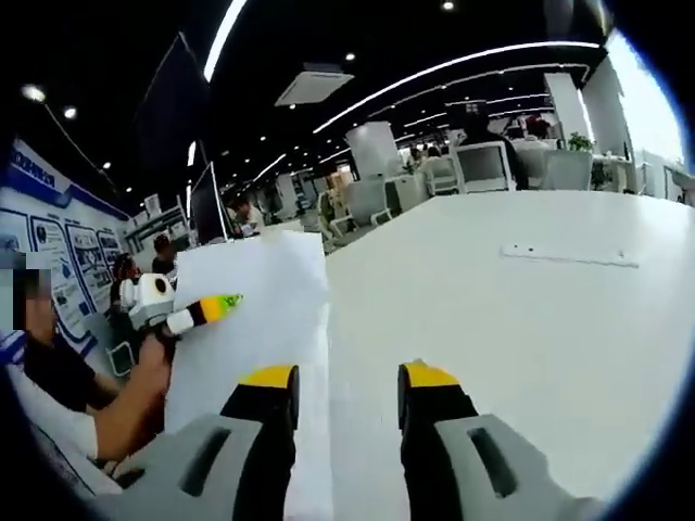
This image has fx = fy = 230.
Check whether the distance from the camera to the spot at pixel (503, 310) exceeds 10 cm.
Yes
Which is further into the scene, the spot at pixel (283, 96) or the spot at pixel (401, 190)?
The spot at pixel (401, 190)
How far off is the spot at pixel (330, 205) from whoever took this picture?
256.0 cm
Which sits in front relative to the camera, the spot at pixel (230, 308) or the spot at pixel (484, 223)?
The spot at pixel (230, 308)
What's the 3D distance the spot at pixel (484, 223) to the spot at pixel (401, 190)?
314.3 cm
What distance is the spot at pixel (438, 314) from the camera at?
26.6 cm
